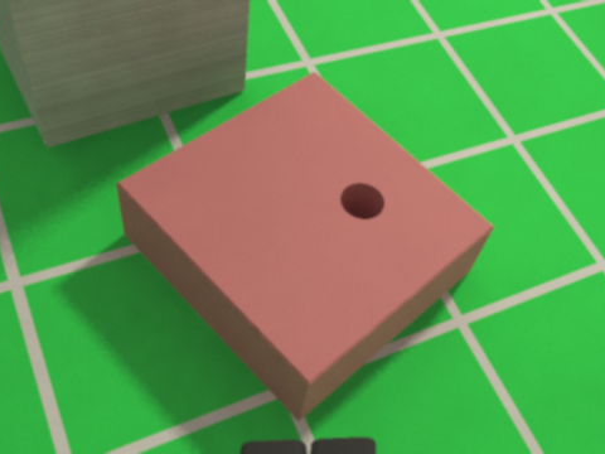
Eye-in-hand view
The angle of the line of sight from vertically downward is 35 degrees.
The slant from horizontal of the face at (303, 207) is 0 degrees.
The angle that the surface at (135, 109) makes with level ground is 90 degrees.
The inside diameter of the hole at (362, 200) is 1 cm.
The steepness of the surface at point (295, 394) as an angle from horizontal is 90 degrees.
